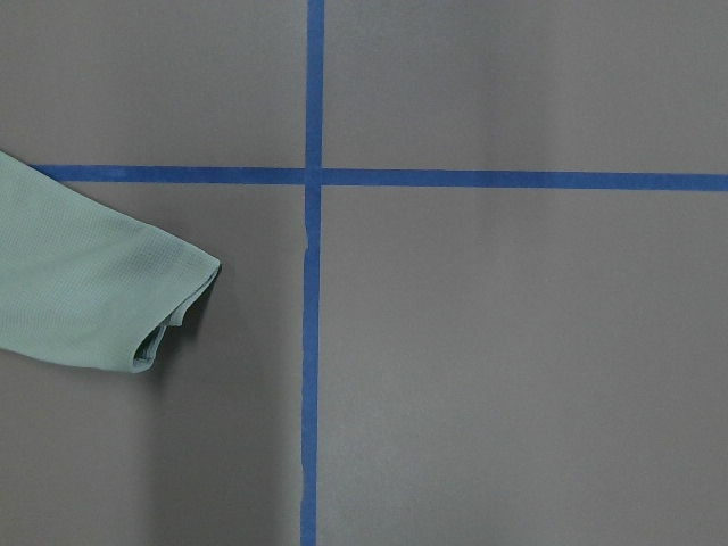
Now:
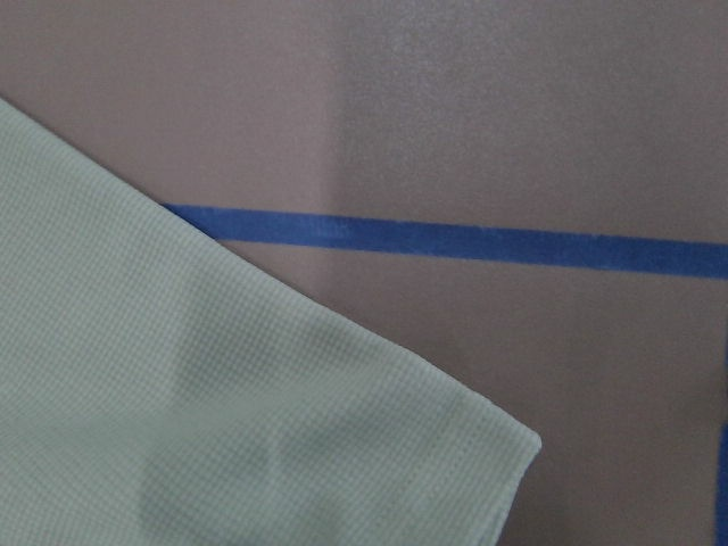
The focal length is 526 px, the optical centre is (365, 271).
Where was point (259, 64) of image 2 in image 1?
[70, 89]
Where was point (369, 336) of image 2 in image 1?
[137, 223]
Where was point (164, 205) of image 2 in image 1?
[29, 165]
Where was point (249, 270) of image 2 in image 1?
[76, 195]
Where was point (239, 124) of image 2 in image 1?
[63, 121]
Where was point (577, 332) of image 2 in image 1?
[236, 214]
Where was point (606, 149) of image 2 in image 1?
[243, 125]
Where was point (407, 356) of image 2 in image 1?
[156, 231]
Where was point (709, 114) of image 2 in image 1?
[289, 105]
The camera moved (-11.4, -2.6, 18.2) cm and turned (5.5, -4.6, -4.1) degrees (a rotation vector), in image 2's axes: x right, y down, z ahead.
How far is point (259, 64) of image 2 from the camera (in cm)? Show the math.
Same point in image 1: (70, 89)
Lens distortion: small
Corrected for the turn = (70, 89) rotated by (-5.5, 4.6, 4.1) degrees = (142, 132)
Shift in x = 142 − 259 = -117 px
Pixels from centre = 142 − 365 = -223 px
Depth = (focal length × move right − pixels from centre × move ahead) ÷ shift = (526 × (-11.4) − (-223) × 18.2) ÷ (-117) = (-5996.4 − (-4058.6)) ÷ (-117) = -1937.8 ÷ (-117) = 16.6 cm
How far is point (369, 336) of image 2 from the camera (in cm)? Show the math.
Same point in image 1: (137, 223)
Lens distortion: small
Corrected for the turn = (137, 223) rotated by (-5.5, 4.6, 4.1) degrees = (189, 260)
Shift in x = 189 − 369 = -180 px
Pixels from centre = 189 − 365 = -176 px
Depth = (focal length × move right − pixels from centre × move ahead) ÷ shift = (526 × (-11.4) − (-176) × 18.2) ÷ (-180) = (-5996.4 − (-3203.2)) ÷ (-180) = -2793.2 ÷ (-180) = 15.5 cm
